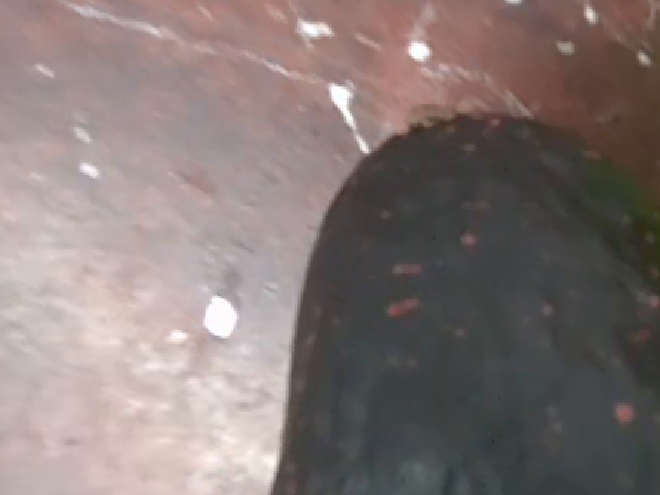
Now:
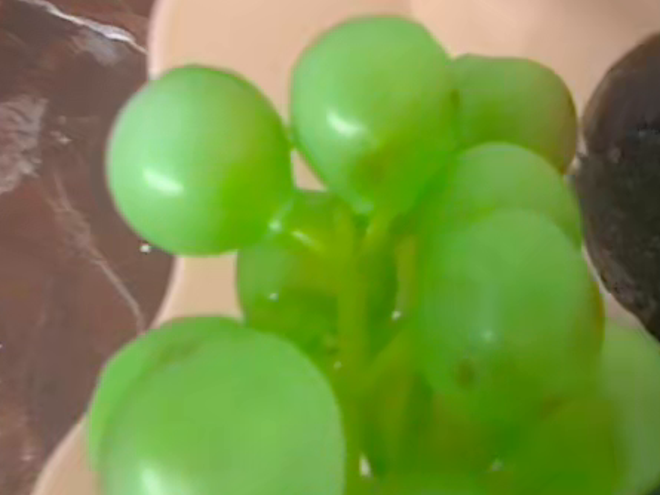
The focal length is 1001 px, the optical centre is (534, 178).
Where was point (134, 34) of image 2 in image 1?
out of view
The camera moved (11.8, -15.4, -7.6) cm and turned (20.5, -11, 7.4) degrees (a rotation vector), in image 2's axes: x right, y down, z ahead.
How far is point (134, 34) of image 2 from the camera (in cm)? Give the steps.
Same point in image 1: out of view, so can't triangulate
Depth by eye ≈ 26.7 cm
